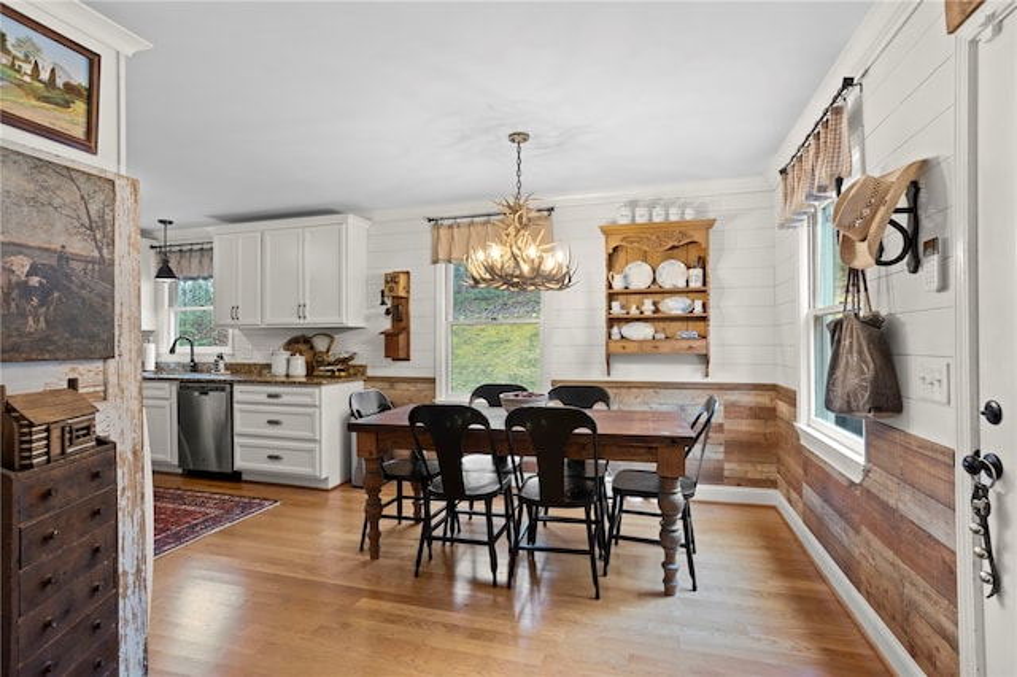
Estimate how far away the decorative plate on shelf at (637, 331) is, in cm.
415.2
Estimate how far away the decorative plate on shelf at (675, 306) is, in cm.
407.4
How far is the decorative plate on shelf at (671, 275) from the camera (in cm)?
411.3
